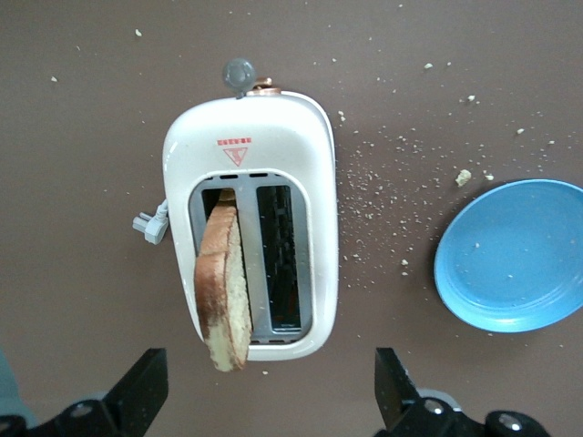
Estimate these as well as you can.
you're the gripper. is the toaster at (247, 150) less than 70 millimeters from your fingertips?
No.
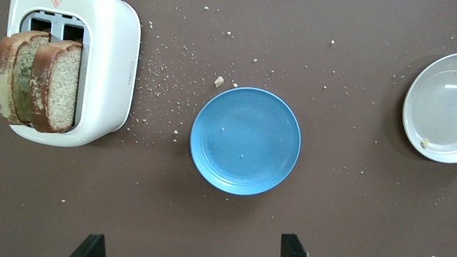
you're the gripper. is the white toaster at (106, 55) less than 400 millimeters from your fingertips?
Yes.
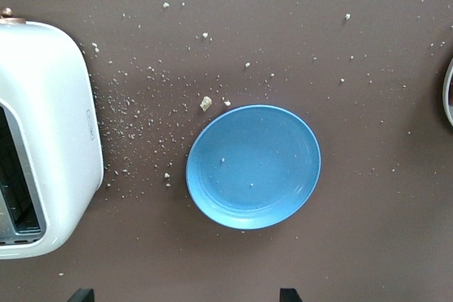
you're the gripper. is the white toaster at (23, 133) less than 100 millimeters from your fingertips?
No.
